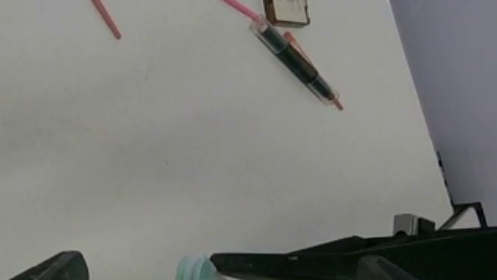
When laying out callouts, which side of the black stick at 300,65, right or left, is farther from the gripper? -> right
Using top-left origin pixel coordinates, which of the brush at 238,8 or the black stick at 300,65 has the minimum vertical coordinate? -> the brush
